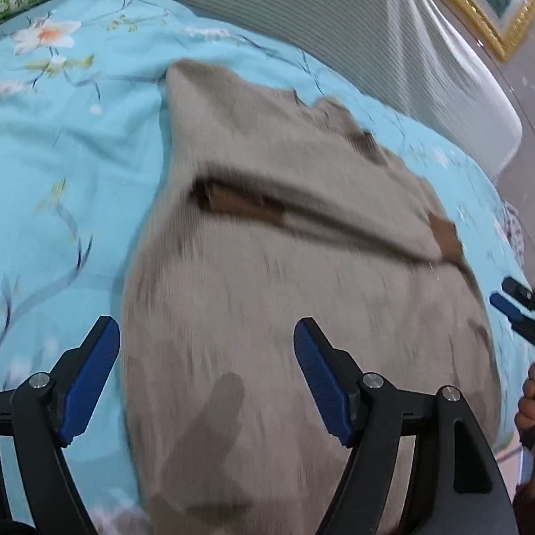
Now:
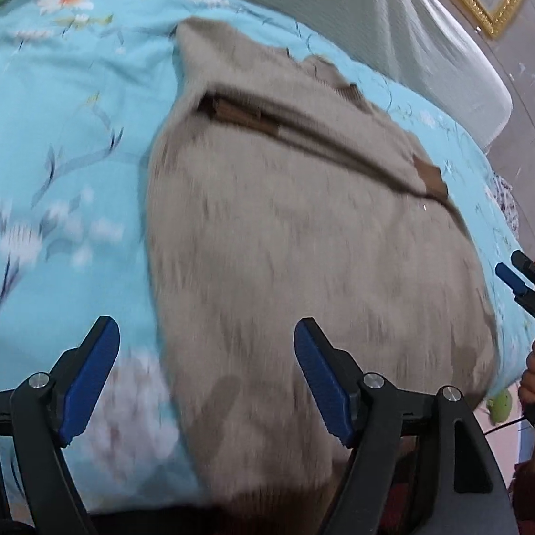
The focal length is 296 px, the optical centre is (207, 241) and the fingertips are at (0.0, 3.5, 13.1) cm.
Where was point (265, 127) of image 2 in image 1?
[268, 214]
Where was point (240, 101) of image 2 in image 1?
[239, 186]
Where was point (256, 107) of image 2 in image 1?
[258, 192]
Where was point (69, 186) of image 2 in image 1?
[29, 334]
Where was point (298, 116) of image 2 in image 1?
[309, 199]
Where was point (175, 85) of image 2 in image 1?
[161, 158]
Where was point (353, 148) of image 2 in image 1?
[368, 228]
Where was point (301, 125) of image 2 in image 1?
[311, 209]
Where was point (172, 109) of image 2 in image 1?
[154, 202]
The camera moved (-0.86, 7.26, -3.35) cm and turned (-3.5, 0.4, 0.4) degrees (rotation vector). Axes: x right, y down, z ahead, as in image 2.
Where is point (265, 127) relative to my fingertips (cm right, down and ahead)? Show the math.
In image 1: (268, 214)
Lens distortion: too large to triangulate
Estimated depth: about 26.2 cm
Right of the camera: about 5.4 cm
Down from the camera: about -10.8 cm
From the fingertips = (right, down, depth) - fingertips = (5.4, -10.8, 26.2) - (0.0, 3.5, 13.1) = (5.4, -14.3, 13.1) cm
Is that point where the fingertips would close? no
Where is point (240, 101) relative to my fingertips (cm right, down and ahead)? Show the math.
In image 1: (239, 186)
Lens distortion: too large to triangulate
Estimated depth: about 25.5 cm
Right of the camera: about 3.1 cm
Down from the camera: about -13.1 cm
From the fingertips = (right, down, depth) - fingertips = (3.1, -13.1, 25.5) - (0.0, 3.5, 13.1) = (3.1, -16.6, 12.4) cm
Is that point where the fingertips would close? no
